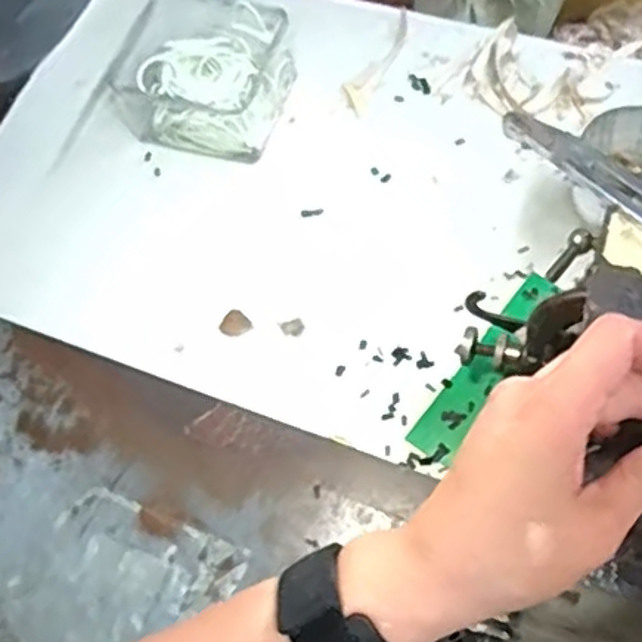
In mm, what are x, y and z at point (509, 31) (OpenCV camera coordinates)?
(148, -220, 669)

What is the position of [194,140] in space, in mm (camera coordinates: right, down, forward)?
(-85, -123, 642)

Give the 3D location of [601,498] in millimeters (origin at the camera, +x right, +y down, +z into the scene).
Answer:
(97, 61, 273)

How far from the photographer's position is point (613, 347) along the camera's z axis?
0.918ft

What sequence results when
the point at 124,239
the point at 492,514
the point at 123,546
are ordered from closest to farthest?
the point at 492,514 < the point at 123,546 < the point at 124,239

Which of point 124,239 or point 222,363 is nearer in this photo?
point 222,363

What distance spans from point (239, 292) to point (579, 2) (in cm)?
90.7

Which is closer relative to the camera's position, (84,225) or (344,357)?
(344,357)

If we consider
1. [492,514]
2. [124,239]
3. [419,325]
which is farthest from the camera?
[124,239]

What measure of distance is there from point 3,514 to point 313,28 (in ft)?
1.366

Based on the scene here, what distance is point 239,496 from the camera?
0.502 m

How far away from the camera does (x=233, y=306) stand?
0.577 metres

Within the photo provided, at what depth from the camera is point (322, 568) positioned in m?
0.280

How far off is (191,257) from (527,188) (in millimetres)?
237

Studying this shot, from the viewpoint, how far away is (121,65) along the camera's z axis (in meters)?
0.660

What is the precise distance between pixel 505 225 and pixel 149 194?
0.825ft

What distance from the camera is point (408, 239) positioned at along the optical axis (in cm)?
58.8

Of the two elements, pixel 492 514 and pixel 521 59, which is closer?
pixel 492 514

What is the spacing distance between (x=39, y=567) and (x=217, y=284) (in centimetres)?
21.1

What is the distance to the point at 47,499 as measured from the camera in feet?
1.700

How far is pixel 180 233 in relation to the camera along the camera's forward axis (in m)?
0.616

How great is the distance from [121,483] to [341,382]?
145 millimetres

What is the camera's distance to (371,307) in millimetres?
562
